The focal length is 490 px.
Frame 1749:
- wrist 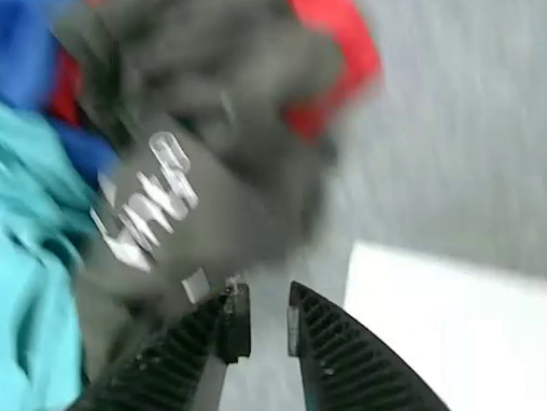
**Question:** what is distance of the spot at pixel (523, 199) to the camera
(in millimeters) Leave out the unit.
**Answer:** 316

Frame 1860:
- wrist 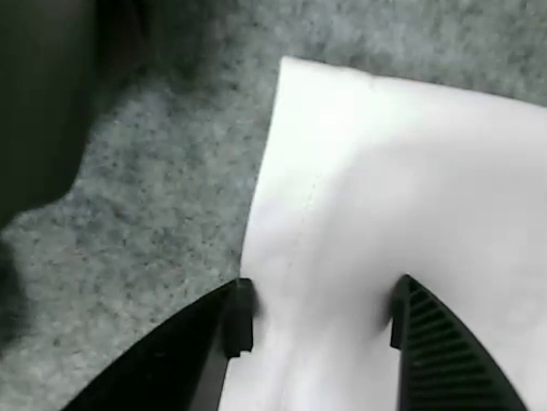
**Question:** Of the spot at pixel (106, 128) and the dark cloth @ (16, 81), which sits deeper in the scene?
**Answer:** spot at pixel (106, 128)

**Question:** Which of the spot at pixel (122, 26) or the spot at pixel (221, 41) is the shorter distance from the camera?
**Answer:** spot at pixel (122, 26)

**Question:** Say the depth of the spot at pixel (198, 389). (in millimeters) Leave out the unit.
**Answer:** 90

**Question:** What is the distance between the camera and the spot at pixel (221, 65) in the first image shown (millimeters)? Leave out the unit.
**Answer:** 266

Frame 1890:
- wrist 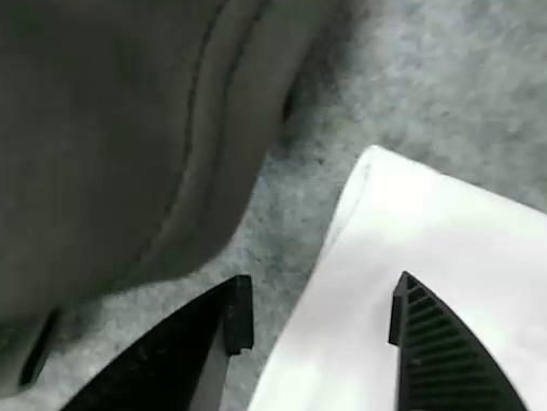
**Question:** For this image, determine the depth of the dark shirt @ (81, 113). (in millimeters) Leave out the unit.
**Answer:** 57

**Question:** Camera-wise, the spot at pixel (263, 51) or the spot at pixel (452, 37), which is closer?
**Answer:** spot at pixel (263, 51)

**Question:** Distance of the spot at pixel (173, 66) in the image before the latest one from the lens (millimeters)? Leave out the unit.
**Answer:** 106

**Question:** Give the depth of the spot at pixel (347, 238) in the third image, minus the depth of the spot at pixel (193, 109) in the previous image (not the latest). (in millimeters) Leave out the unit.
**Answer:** 26

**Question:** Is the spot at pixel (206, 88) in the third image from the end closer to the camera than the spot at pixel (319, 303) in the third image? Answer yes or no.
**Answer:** No

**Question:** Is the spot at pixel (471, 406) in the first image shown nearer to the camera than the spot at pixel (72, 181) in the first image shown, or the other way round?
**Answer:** spot at pixel (72, 181) in the first image shown

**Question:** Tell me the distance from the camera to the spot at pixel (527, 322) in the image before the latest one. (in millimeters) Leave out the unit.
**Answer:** 124

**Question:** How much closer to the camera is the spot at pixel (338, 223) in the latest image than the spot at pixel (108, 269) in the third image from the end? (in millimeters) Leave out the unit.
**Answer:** 103

